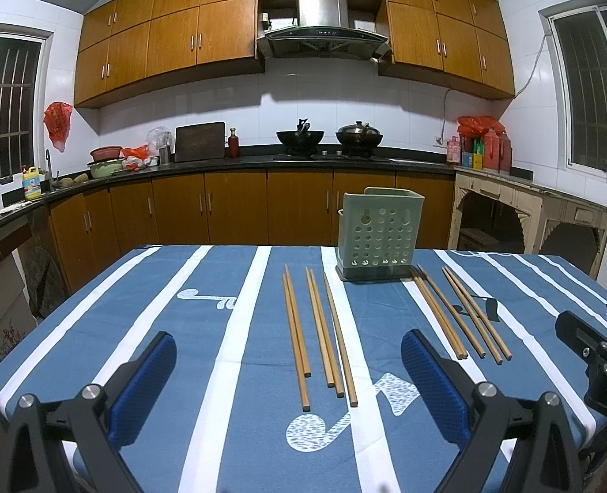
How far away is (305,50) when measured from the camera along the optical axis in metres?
1.607

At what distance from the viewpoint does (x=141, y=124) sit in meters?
1.909

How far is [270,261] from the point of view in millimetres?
513

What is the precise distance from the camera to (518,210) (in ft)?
2.950

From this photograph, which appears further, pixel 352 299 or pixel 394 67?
pixel 394 67

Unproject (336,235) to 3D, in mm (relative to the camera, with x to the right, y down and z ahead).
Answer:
(202, -69, 1671)

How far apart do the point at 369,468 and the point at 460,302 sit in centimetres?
31.1

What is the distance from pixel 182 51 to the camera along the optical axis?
1400mm

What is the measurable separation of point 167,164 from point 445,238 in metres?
2.132

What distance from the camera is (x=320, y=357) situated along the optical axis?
276mm

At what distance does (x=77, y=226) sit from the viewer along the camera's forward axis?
122.1 centimetres

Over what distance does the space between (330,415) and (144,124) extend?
8.323ft

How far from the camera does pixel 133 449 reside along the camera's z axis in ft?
0.468

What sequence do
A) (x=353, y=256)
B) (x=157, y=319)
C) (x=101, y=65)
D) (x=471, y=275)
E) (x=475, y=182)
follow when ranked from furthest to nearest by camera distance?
(x=101, y=65)
(x=475, y=182)
(x=471, y=275)
(x=353, y=256)
(x=157, y=319)

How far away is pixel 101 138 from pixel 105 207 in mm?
1045

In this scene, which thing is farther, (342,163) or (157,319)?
(342,163)

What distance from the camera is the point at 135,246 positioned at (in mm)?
1686

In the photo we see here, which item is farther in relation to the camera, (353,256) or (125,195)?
(125,195)

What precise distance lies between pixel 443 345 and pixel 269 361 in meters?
0.208

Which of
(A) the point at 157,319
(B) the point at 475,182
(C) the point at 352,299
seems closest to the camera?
(A) the point at 157,319

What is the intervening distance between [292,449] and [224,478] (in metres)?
0.059

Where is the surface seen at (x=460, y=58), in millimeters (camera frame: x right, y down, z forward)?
(1177, -1405, 1387)

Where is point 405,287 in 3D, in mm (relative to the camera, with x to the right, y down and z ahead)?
(171, 66, 425)
